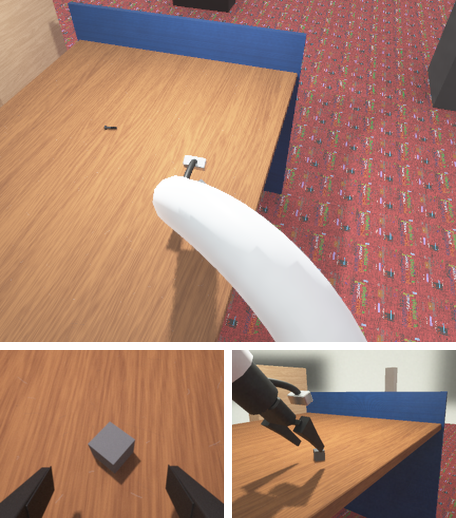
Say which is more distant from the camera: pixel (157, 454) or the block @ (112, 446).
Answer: Pixel (157, 454), by depth.
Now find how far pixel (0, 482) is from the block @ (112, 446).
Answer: Just about 10.3 centimetres.
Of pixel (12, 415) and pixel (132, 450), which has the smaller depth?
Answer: It's pixel (132, 450).
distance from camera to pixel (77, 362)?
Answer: 21.5 centimetres or so.
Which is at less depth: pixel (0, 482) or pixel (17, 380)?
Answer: Pixel (0, 482) is the nearer one.
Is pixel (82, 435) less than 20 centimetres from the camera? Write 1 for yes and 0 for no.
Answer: 1
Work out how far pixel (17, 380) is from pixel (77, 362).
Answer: Roughly 7.3 centimetres.
